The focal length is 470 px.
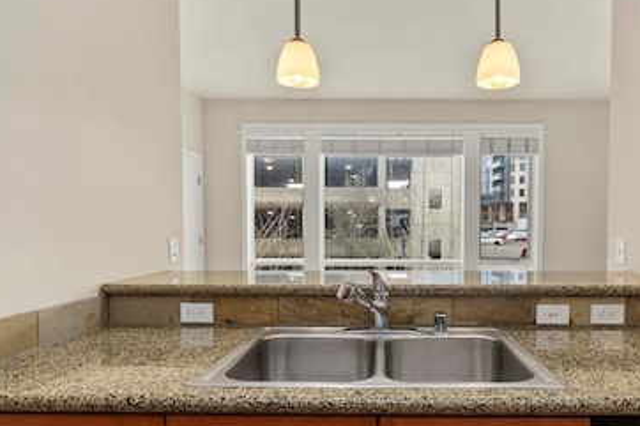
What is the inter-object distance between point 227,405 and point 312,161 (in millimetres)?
4271

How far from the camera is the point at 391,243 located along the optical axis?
16.9ft

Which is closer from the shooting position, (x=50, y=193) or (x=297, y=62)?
(x=50, y=193)

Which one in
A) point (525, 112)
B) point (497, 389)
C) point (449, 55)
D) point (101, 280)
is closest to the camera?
point (497, 389)

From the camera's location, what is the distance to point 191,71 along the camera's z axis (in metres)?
4.38

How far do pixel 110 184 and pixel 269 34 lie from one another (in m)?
2.14

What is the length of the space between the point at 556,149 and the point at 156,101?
4301mm

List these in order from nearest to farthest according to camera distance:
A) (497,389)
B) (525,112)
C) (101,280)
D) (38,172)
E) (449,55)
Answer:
(497,389)
(38,172)
(101,280)
(449,55)
(525,112)

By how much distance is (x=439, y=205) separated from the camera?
509 cm

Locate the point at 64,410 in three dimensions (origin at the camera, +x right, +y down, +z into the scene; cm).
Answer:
(-53, 42, 105)

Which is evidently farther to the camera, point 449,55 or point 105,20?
point 449,55

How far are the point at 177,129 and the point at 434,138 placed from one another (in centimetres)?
338

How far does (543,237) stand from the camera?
16.0ft

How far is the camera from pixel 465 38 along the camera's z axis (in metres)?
3.38

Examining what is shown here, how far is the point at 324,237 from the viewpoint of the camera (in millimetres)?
5190

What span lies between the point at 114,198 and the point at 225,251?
360 cm

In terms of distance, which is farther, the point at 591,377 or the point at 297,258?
the point at 297,258

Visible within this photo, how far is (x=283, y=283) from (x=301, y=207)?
3552 mm

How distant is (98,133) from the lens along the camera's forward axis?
5.48ft

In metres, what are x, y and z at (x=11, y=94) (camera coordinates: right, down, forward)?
(-0.77, -0.30, 1.32)

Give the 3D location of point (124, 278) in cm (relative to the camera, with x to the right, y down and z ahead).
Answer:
(-70, 25, 182)

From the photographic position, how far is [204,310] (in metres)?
1.68

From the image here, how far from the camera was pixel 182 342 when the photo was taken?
1488 millimetres
